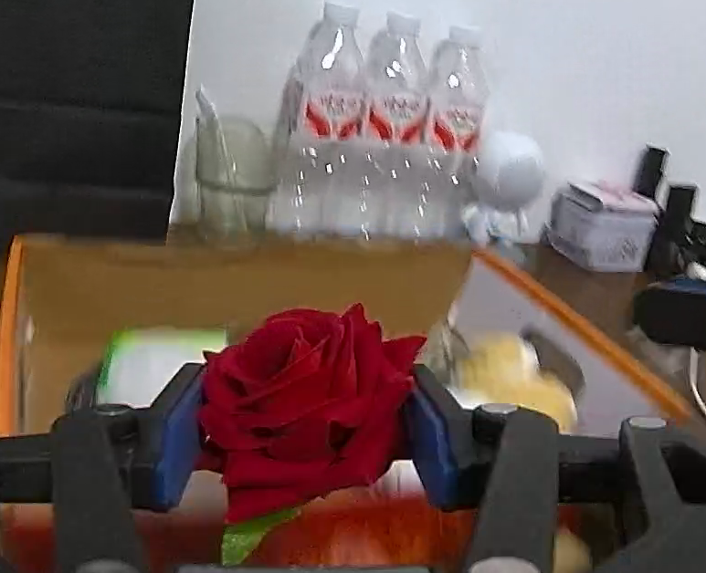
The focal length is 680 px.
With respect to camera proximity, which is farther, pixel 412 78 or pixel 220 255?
pixel 412 78

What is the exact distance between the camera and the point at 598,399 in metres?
0.40

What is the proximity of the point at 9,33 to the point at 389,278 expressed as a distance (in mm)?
338

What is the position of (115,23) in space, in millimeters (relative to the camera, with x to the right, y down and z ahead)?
(-176, -194, 459)

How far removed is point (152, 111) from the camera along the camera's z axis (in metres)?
0.49

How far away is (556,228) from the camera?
787 millimetres

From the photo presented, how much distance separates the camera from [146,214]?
529 millimetres

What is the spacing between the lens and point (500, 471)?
0.289 feet

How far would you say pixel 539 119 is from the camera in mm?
733

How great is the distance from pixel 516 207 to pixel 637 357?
217mm

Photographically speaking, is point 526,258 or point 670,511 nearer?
point 670,511

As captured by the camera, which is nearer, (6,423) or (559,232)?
(6,423)

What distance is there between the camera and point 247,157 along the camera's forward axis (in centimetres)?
62.6

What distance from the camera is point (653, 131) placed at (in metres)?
0.79

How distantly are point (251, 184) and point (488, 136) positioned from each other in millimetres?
251

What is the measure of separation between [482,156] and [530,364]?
342 millimetres

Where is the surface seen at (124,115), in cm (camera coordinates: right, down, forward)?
(-17.4, -12.9, 48.8)

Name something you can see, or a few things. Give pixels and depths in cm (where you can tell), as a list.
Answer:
- open orange cardboard box (575, 322): 42.3 cm
- green-and-white packet (165, 359)
